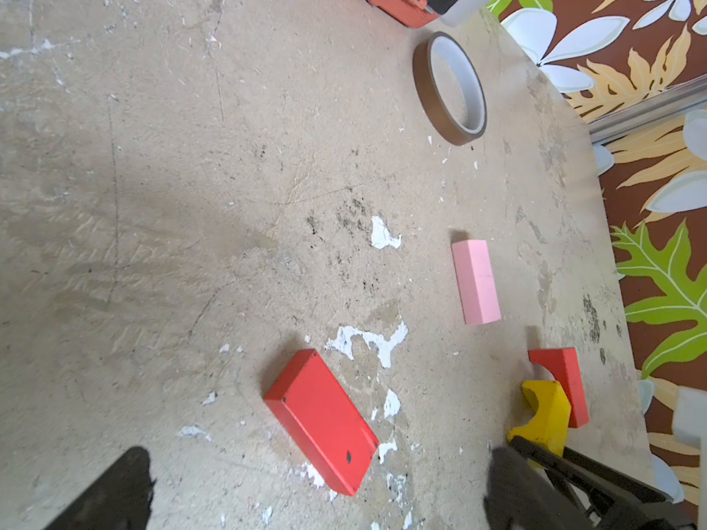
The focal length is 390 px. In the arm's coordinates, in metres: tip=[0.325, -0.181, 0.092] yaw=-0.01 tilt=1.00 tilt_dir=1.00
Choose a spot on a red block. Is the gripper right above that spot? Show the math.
Red block: pixel (308, 401)
Going straight down, the gripper lands at: (184, 446)
Offset right in the picture ≈ 0.049 m
Offset up in the picture ≈ 0.014 m
Picture right, in the arm's axes = (cos(yaw), sin(yaw)) = (cos(-0.01), sin(-0.01)) = (1.000, -0.010)
Picture up, in the arm's axes = (-sin(yaw), cos(yaw)) = (0.010, 1.000)
Move = offset right × picture right + offset up × picture up = 0.049 × (1.000, -0.010) + 0.014 × (0.010, 1.000) = (0.049, 0.014) m
New position = tip + move = (0.325, -0.181) + (0.049, 0.014) = (0.374, -0.167) m
Length of the move = √(0.049² + 0.014²) = 0.051 m
Lined up (within 0.02 m)? 0.051 ≥ 0.02, so no
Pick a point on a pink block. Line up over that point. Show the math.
Pink block: pixel (470, 251)
Going straight down, the gripper lands at: (184, 446)
Offset right in the picture ≈ 0.202 m
Offset up in the picture ≈ 0.113 m
Picture right, in the arm's axes = (cos(yaw), sin(yaw)) = (cos(-0.01), sin(-0.01)) = (1.000, -0.010)
Picture up, in the arm's axes = (-sin(yaw), cos(yaw)) = (0.010, 1.000)
Move = offset right × picture right + offset up × picture up = 0.202 × (1.000, -0.010) + 0.113 × (0.010, 1.000) = (0.203, 0.111) m
New position = tip + move = (0.325, -0.181) + (0.203, 0.111) = (0.528, -0.070) m
Length of the move = √(0.203² + 0.111²) = 0.231 m
Lined up to begin with (within 0.02 m)? 0.231 ≥ 0.02, so no
